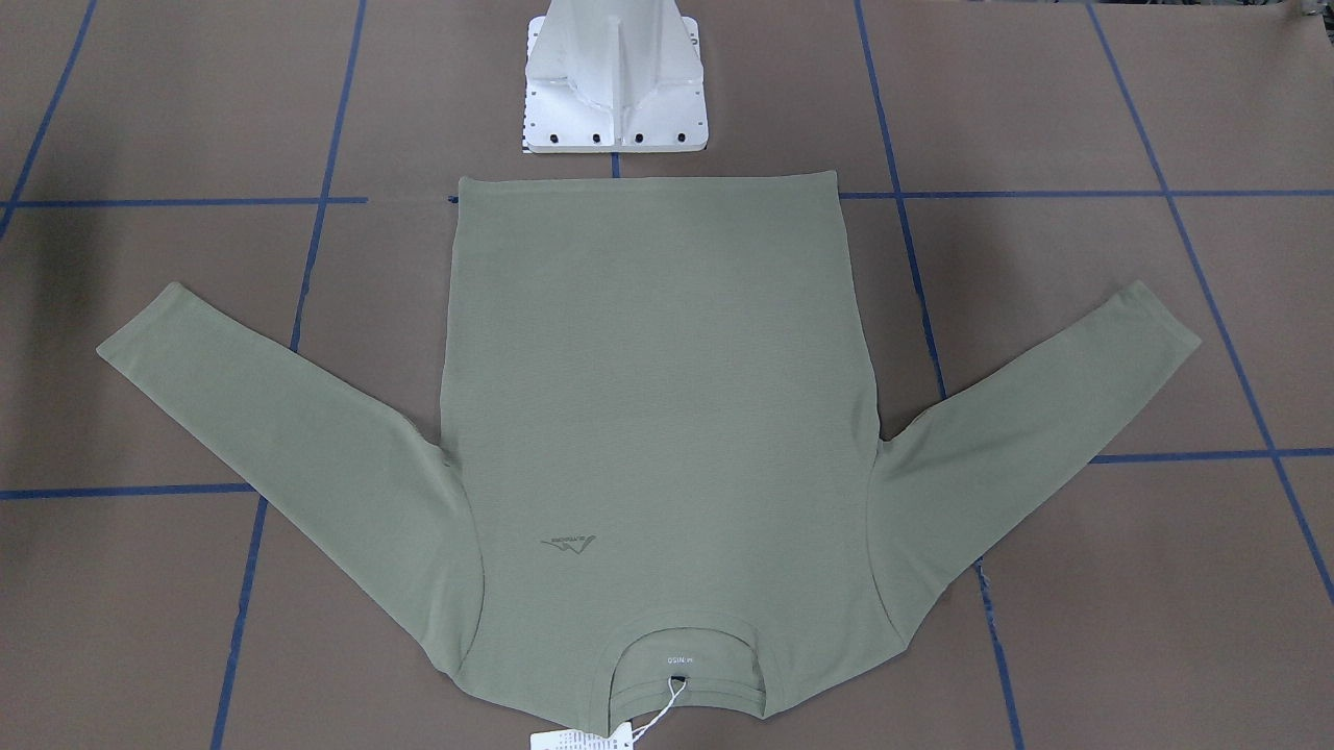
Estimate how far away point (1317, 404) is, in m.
0.917
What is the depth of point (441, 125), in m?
1.036
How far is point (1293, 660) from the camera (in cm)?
78.1
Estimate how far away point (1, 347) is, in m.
0.857
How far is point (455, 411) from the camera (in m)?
0.850
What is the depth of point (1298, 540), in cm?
83.8
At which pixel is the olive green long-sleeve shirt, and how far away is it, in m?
(660, 419), 0.860 m
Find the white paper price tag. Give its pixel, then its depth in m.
(621, 738), 0.715 m
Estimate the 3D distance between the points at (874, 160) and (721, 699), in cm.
76.1
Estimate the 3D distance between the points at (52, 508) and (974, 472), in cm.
103.5
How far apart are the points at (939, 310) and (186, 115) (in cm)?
108.1
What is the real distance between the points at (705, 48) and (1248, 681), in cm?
106.6
